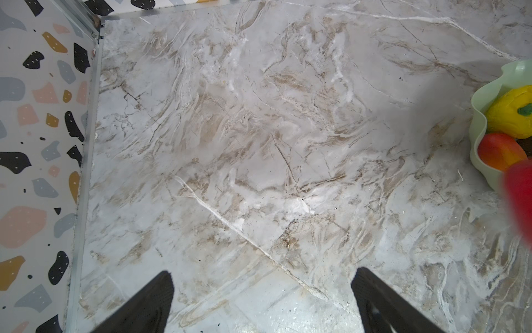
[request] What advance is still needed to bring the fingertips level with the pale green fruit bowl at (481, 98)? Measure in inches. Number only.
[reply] 8.6
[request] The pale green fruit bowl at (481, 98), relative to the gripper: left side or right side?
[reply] right
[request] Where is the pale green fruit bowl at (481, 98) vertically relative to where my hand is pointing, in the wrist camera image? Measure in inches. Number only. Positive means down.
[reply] -2.3
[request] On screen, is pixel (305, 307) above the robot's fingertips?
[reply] no
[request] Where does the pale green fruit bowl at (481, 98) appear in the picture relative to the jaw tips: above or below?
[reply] above
